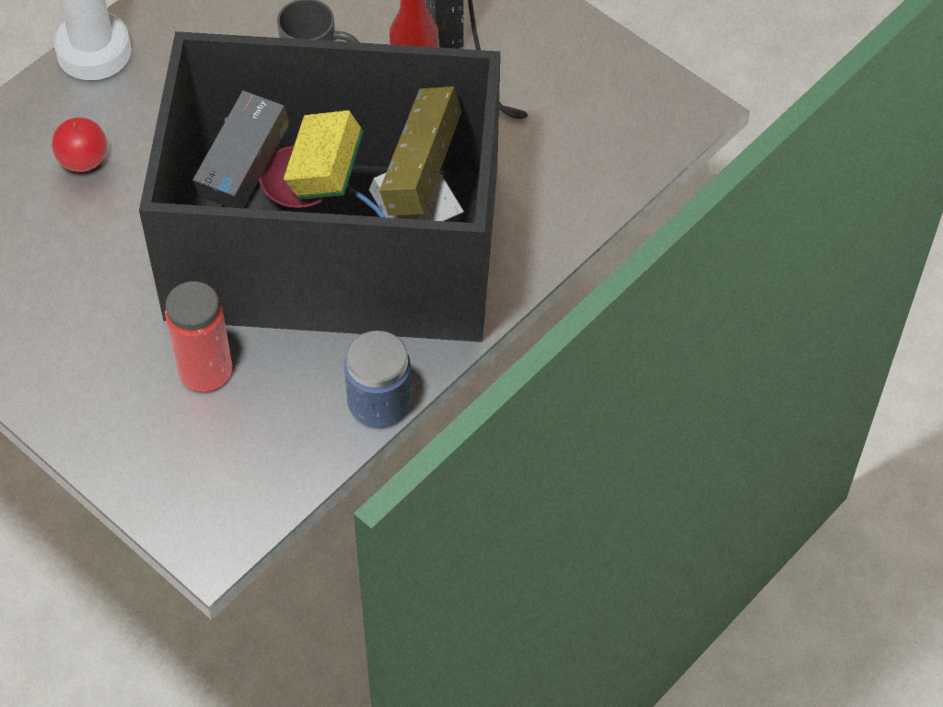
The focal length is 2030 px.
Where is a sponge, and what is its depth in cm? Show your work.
Pixel: (323, 155)
Edges: (310, 197), (336, 111)
Apparent span = √((336 - 310)² + (197 - 111)²) = 90 px
Real span ≈ 10.4 cm
Distance from the camera = focal length × real span / apparent span = 2030 × 10.4 / 90 = 234.6 cm
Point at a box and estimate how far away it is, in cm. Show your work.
Pixel: (421, 151)
Edges: (398, 142), (443, 159)
Apparent span = √((443 - 398)² + (159 - 142)²) = 48 px
Real span ≈ 5.5 cm
Distance from the camera = focal length × real span / apparent span = 2030 × 5.5 / 48 = 232.6 cm
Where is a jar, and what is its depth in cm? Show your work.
Pixel: (198, 336)
Edges: (170, 341), (226, 331)
Apparent span = √((226 - 170)² + (341 - 331)²) = 57 px
Real span ≈ 6.2 cm
Distance from the camera = focal length × real span / apparent span = 2030 × 6.2 / 57 = 220.8 cm
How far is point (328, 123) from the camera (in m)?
2.324
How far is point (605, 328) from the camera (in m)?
1.771
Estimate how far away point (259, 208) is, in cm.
234.0
